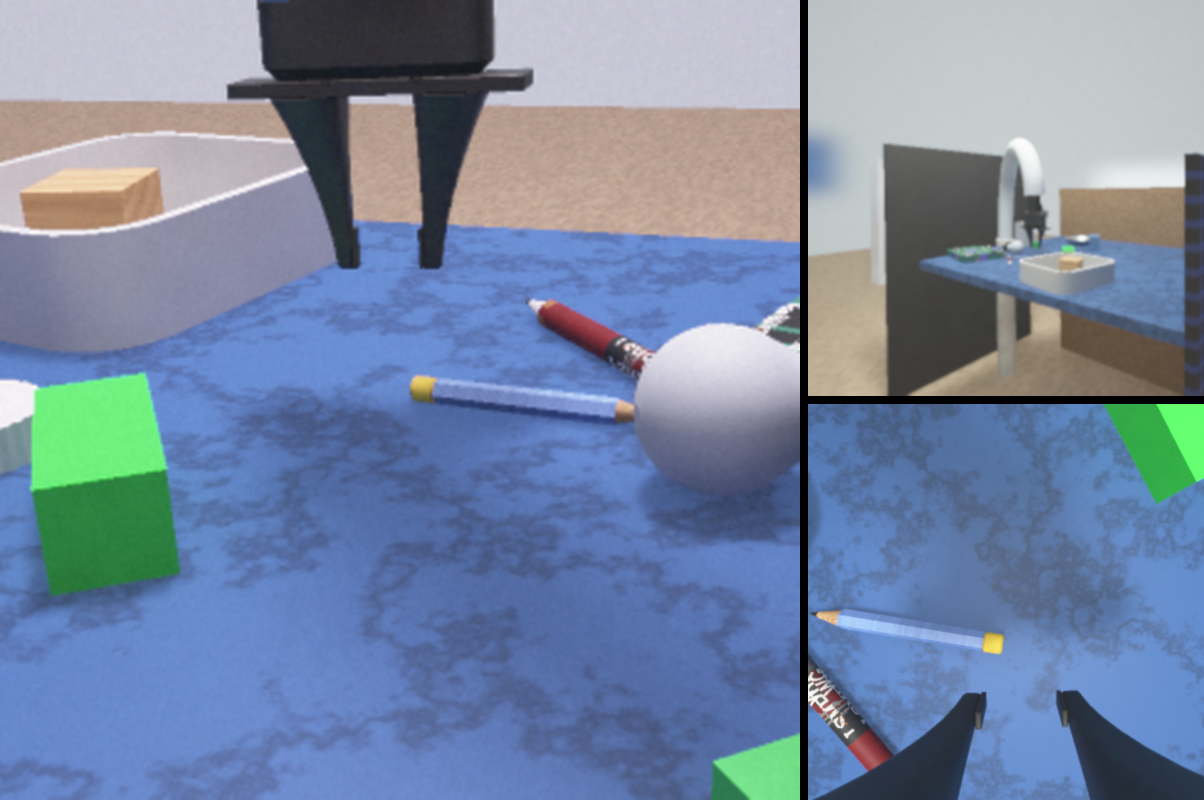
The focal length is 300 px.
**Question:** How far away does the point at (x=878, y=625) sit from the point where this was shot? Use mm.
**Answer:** Approximately 151 mm.

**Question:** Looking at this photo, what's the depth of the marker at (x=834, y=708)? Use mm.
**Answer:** Somewhere near 154 mm.

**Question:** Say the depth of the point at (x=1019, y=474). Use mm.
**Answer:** 151 mm from the camera.

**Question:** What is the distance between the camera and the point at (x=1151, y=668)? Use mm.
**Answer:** Approximately 155 mm.

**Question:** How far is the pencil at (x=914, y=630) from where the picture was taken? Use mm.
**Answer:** Looks like 150 mm.

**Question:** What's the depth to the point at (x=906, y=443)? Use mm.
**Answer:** 153 mm, roughly.

